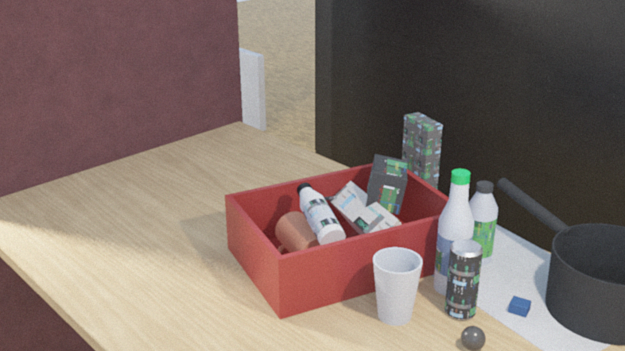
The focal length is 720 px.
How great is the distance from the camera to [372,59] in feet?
6.726

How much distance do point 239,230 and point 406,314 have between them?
1.139 feet

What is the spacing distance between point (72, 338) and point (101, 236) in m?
0.564

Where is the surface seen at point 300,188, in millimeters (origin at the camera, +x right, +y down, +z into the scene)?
(-23, 25, 1355)

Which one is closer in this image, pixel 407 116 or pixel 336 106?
pixel 407 116

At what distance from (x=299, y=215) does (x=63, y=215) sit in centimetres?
55.2

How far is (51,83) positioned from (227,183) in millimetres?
464

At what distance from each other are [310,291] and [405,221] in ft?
1.183

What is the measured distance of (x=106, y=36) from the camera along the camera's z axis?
5.563 ft

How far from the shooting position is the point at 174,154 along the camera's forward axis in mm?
1856

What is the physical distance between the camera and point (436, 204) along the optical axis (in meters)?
1.392

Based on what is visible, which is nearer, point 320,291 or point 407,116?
point 320,291

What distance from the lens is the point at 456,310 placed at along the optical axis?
1.211 m

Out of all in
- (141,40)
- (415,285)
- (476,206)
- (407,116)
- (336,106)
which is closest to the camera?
(415,285)

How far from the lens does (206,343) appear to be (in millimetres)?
1168

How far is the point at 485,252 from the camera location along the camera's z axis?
136.5 cm

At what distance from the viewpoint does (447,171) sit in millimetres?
1973

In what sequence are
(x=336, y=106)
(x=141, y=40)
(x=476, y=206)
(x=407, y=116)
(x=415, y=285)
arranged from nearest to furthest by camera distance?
(x=415, y=285) → (x=476, y=206) → (x=407, y=116) → (x=141, y=40) → (x=336, y=106)

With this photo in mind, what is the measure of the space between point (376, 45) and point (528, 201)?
0.834 m

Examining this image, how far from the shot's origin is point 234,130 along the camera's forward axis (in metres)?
2.003

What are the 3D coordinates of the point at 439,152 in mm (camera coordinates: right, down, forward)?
(272, -49, 1540)

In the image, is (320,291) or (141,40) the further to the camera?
(141,40)

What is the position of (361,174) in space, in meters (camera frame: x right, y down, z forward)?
(0.102, -0.002, 1.496)
